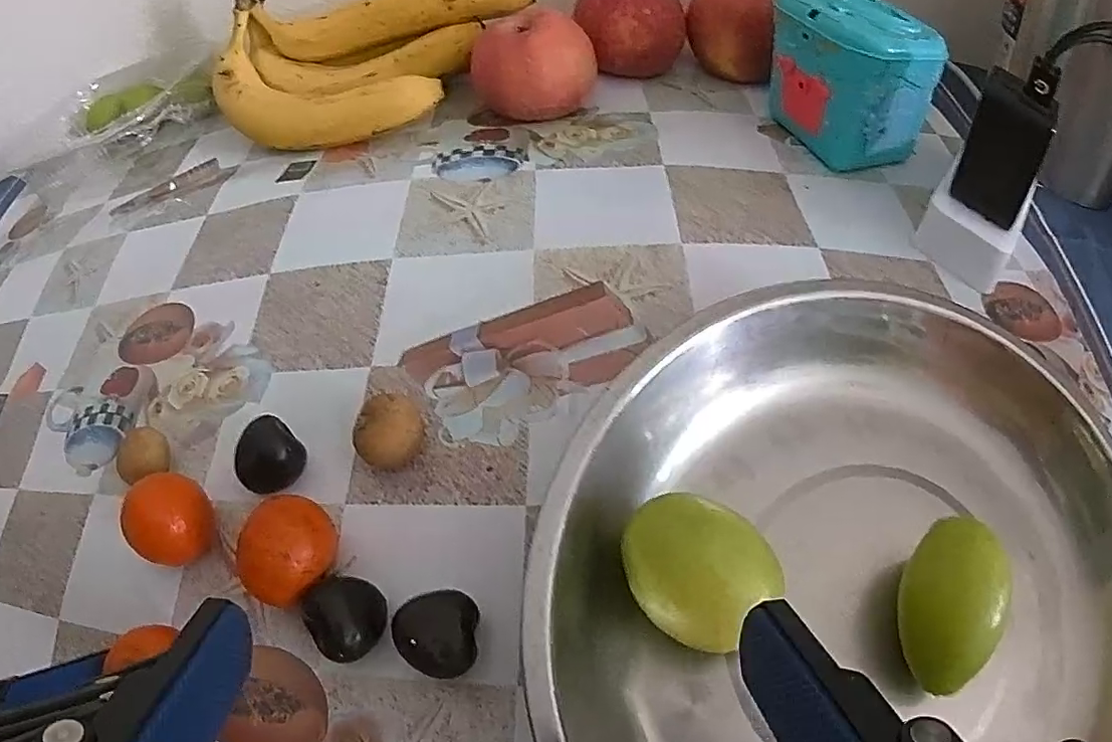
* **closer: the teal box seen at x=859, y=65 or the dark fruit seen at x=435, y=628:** the dark fruit
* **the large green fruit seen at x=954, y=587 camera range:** 13.6cm
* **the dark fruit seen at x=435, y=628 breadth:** 2.4cm
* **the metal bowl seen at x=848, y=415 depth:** 20.0cm
